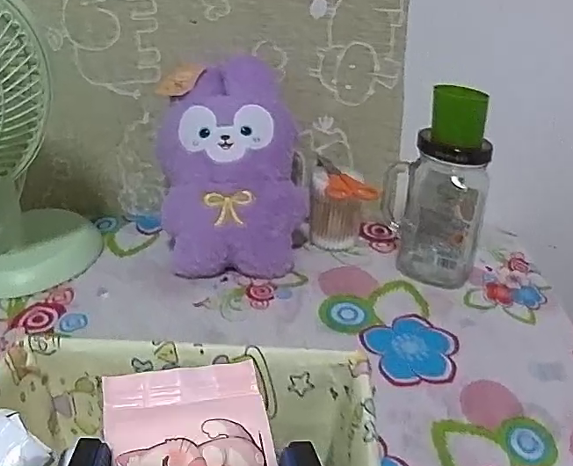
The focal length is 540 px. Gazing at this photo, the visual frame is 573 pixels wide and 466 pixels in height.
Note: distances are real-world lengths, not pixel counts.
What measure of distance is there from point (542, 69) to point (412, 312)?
12.94 inches

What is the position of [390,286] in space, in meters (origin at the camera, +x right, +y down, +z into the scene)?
(0.101, 0.049, 0.514)

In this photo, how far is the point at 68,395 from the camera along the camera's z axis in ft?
0.930

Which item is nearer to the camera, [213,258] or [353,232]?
[213,258]

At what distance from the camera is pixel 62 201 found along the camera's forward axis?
2.074 ft

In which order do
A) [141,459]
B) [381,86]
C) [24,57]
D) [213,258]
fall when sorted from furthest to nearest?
[381,86] > [213,258] > [24,57] > [141,459]

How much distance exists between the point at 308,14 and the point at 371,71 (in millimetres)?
89

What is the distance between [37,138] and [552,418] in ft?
1.534

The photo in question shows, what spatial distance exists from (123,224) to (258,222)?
0.663 ft

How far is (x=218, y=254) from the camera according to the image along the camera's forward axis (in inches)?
19.79

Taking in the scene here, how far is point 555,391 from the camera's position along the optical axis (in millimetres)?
389

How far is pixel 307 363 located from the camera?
0.275 m

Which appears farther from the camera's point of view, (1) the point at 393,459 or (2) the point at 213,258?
(2) the point at 213,258

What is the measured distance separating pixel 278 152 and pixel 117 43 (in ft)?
0.719

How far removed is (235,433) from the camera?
0.387ft

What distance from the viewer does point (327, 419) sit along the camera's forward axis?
286 millimetres

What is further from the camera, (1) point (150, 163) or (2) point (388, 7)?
(1) point (150, 163)

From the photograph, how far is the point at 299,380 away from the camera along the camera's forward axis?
0.277 meters

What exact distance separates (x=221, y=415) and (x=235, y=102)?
17.21 inches

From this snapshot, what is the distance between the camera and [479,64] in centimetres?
55.7

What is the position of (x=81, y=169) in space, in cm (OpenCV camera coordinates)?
(-24.1, -8.1, 61.4)

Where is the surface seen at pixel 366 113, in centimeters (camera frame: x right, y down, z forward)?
(9.0, -13.2, 58.7)

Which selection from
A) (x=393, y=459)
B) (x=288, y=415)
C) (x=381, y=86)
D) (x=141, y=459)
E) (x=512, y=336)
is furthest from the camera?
(x=381, y=86)
